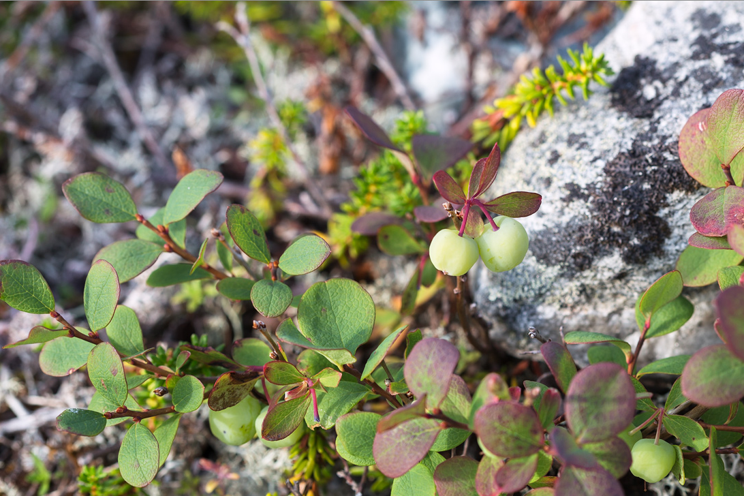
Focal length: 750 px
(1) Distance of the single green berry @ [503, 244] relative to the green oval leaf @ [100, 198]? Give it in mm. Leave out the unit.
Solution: 76
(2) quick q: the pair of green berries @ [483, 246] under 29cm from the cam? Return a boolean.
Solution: True
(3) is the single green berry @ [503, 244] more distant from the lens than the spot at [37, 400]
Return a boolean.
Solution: False
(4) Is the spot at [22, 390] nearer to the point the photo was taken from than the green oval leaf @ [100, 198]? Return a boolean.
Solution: False
